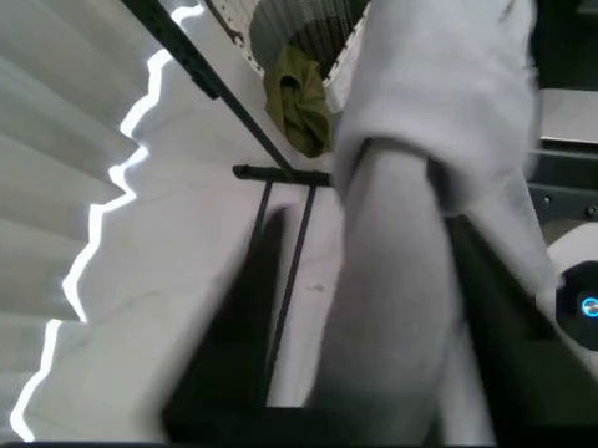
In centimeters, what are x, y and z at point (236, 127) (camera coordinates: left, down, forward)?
(20.5, -32.3, 137.9)

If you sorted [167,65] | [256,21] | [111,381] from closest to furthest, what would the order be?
[256,21] < [111,381] < [167,65]

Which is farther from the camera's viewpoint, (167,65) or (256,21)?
(167,65)

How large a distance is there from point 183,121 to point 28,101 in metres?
0.454

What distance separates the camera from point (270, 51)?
1141mm

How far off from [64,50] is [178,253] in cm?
67.0

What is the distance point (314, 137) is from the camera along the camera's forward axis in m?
0.845

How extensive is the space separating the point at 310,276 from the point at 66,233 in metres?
0.783

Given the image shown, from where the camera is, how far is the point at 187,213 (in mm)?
1331

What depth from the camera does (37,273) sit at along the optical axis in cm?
126.3

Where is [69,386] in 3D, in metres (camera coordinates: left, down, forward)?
(0.687, 0.490, 1.262)

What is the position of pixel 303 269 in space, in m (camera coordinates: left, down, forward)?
(-0.017, 0.129, 1.148)

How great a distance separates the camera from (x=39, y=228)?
122.5 cm

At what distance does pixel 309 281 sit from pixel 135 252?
597 millimetres

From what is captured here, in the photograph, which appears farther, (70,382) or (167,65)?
(167,65)

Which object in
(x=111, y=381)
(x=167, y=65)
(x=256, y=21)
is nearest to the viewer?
(x=256, y=21)

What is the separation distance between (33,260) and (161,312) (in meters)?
0.400

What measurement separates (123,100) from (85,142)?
22.5cm

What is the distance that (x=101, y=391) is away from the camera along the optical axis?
1.229 metres

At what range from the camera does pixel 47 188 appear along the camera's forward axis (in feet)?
4.043

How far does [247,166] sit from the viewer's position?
4.209 feet

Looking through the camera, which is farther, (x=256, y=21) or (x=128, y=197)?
(x=128, y=197)

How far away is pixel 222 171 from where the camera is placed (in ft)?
4.395
